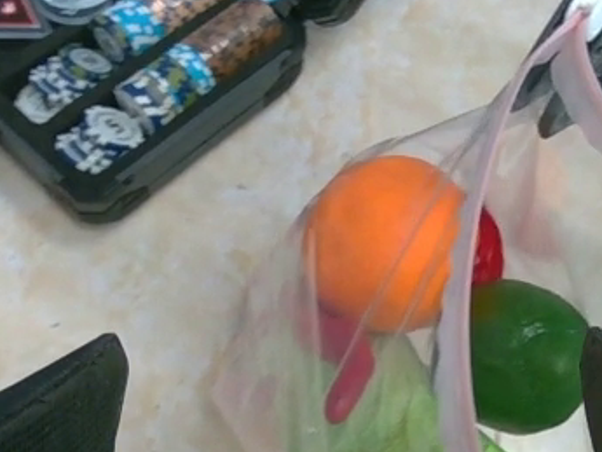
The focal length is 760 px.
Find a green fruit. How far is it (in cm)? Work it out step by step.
Position in the image: (527, 327)
Edge pixels: (528, 283), (528, 433)
Size in the image = 433 - 283 = 150 px
Real size ≈ 5.8 cm
Distance = focal length · real size / size in the image = 760 · 5.8 / 150 = 29.4 cm
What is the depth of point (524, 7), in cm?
66.8
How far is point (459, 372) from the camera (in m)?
0.197
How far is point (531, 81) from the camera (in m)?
0.244
